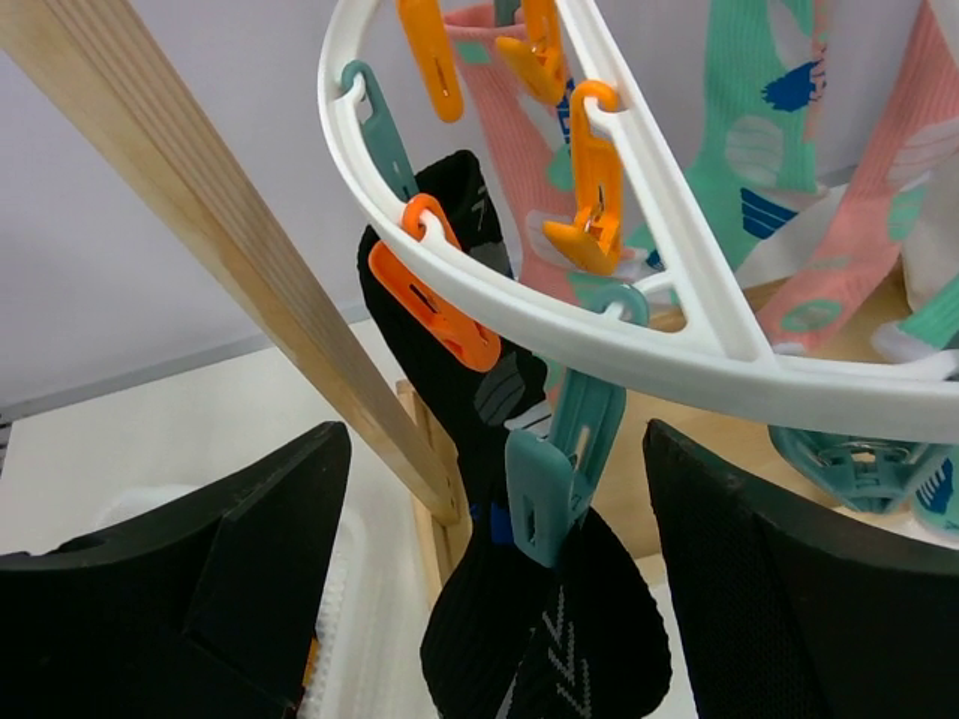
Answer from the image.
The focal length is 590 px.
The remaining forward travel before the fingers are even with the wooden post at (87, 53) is 7.5 centimetres.
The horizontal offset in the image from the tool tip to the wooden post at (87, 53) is 10.5 centimetres to the left.
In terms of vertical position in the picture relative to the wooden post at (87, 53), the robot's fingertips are further down.
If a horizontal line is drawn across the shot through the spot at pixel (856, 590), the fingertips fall above it.
